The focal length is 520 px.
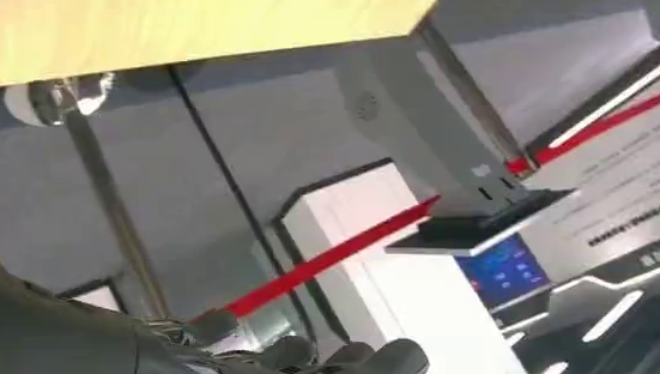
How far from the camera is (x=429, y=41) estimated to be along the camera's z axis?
7.159 ft

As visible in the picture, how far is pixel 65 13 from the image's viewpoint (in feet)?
1.213

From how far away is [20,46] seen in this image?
14.49 inches

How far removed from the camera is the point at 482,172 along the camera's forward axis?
4.881 ft

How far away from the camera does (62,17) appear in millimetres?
371

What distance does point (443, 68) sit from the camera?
2183 mm

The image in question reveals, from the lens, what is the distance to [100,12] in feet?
1.270
